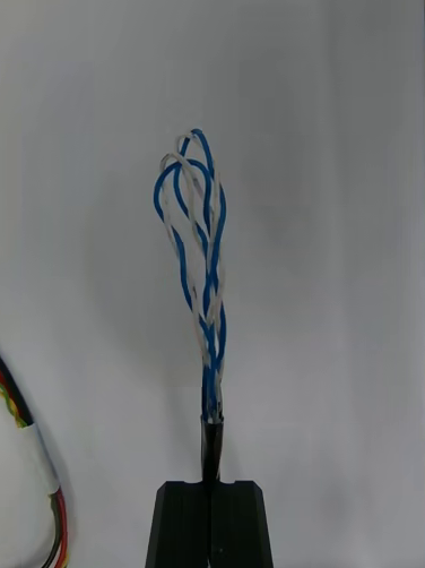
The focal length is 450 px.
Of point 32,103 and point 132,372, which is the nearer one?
point 32,103

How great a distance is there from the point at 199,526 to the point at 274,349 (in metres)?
0.052

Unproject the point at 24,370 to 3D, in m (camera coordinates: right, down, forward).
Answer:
(-0.055, 0.025, 0.130)

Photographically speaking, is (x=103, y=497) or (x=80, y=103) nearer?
(x=80, y=103)

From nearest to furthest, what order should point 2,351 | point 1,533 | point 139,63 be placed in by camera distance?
1. point 139,63
2. point 2,351
3. point 1,533

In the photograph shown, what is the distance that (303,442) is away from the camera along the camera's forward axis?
0.135m

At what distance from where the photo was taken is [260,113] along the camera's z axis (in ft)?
0.349

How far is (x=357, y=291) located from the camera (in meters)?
0.120

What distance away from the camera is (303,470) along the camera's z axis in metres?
0.139

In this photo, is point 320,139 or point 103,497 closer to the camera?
point 320,139

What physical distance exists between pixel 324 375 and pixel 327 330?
1.4 centimetres

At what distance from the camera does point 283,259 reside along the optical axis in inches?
4.63

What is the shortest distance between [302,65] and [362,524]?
139 millimetres

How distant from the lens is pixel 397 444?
13.5 centimetres

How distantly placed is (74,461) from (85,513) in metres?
0.021

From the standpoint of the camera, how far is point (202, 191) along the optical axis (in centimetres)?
11.2

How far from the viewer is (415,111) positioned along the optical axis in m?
0.105

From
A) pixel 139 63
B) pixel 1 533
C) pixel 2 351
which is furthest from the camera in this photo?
pixel 1 533

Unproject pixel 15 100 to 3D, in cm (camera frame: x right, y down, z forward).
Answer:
(-4.8, -4.4, 10.6)

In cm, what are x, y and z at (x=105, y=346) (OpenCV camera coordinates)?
(-3.0, 1.8, 12.7)

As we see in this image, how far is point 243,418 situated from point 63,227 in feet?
0.245

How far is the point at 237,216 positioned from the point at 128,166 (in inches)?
1.19

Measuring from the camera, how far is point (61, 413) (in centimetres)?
13.4
